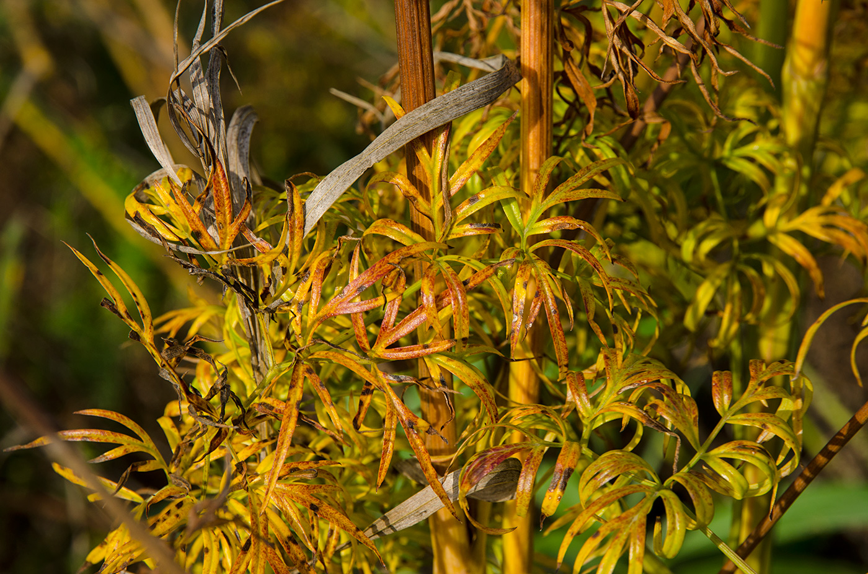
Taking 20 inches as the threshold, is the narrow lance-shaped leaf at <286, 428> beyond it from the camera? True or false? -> false
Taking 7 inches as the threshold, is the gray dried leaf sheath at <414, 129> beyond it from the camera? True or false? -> true
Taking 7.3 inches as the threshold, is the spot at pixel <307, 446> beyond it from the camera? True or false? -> true
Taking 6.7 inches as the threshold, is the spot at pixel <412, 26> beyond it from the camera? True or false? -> true
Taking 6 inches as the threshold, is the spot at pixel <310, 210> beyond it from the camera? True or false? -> true
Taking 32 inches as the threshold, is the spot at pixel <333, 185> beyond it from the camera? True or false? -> false
